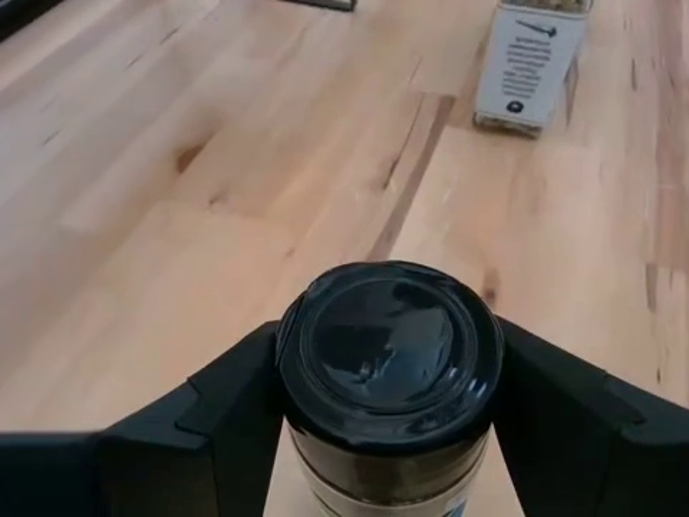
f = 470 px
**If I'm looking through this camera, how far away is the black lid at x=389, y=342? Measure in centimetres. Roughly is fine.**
It's about 9 cm away.

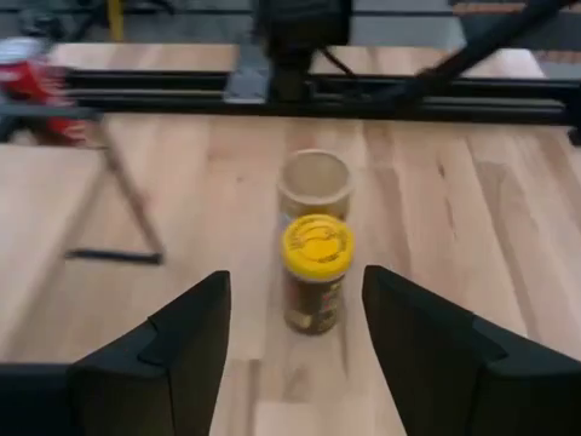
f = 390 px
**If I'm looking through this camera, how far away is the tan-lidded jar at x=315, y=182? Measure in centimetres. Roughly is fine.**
It's about 30 cm away.

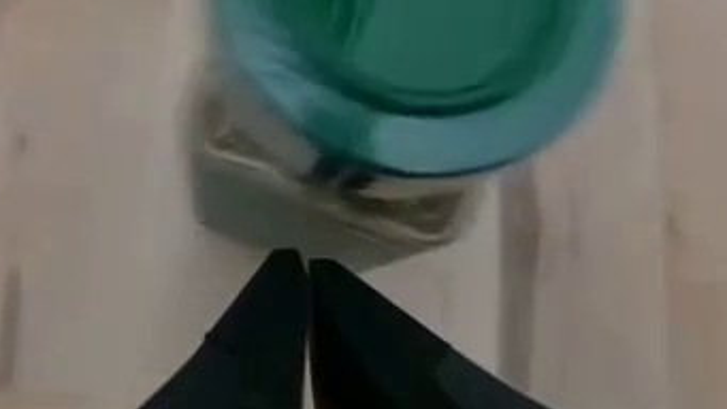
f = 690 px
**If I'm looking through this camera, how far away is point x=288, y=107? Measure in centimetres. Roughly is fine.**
It's about 7 cm away.

